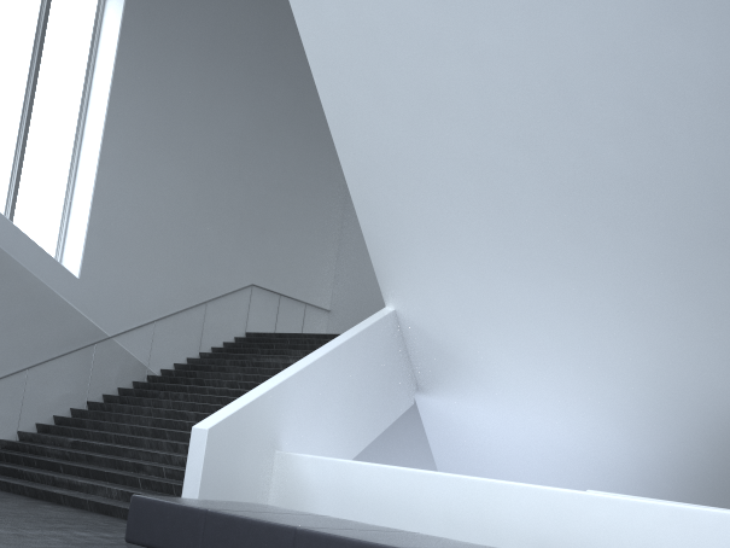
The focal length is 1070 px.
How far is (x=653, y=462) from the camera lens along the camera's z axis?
50.8ft

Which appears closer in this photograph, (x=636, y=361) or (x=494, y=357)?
(x=636, y=361)

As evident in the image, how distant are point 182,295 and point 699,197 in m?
13.6

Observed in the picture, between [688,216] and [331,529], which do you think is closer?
[331,529]

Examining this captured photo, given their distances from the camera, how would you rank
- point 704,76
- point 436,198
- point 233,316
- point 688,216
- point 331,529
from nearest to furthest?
1. point 331,529
2. point 704,76
3. point 688,216
4. point 436,198
5. point 233,316

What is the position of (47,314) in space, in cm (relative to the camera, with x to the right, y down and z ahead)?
(-561, 74, 1954)

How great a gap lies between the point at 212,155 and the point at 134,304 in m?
3.91

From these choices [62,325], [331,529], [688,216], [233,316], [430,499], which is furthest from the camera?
[233,316]

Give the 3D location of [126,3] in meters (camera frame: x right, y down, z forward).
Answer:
(-4.48, -5.10, 21.06)

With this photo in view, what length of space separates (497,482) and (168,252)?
12.1 meters

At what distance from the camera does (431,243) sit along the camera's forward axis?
52.7 feet

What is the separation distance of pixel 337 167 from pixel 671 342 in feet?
50.9

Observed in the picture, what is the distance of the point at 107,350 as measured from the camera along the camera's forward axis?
68.4 ft

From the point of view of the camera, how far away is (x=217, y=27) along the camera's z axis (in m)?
23.4

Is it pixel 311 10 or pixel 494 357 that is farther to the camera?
pixel 494 357

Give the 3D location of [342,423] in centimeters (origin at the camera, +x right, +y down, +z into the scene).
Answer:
(-35, 232, 1660)

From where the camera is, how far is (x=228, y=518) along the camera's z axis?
29.2 feet

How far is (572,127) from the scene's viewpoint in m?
12.1

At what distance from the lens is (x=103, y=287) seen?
20.7 m

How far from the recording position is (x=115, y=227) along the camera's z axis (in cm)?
2093

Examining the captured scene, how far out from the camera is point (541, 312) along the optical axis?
15.1m

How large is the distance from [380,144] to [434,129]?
4.57 ft

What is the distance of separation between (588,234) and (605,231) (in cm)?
33
